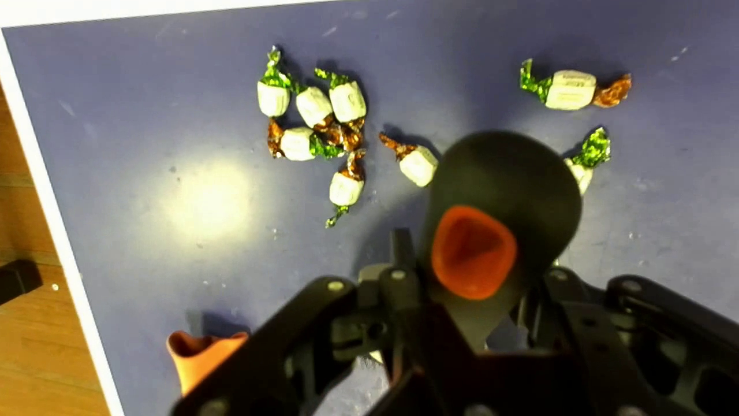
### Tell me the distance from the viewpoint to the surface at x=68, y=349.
193.2 centimetres

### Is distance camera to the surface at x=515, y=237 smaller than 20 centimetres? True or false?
true

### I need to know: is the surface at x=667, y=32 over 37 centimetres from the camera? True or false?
false

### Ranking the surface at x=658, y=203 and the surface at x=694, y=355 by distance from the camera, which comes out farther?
the surface at x=658, y=203

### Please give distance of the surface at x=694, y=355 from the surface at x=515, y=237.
4.8 centimetres

